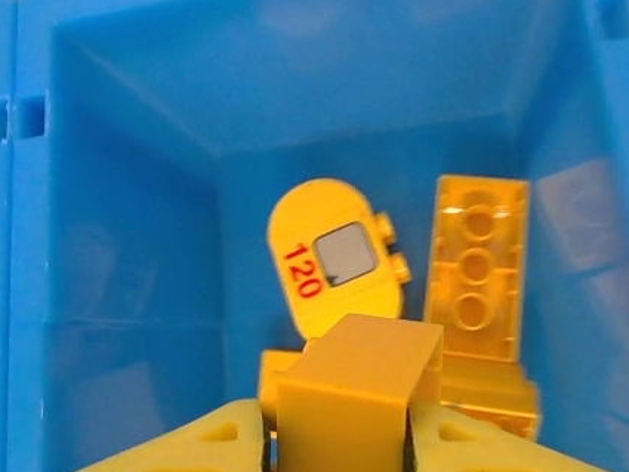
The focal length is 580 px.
farthest of the surface at (563, 400) and the orange brick at (358, 404) = surface at (563, 400)
the surface at (88, 8) distance from lens (centimetres) = 15.1
which farther the surface at (514, 150) vs the surface at (570, 58) = surface at (514, 150)
3D distance between the orange brick at (358, 404) and the surface at (88, 8) (centimetres) = 12.6
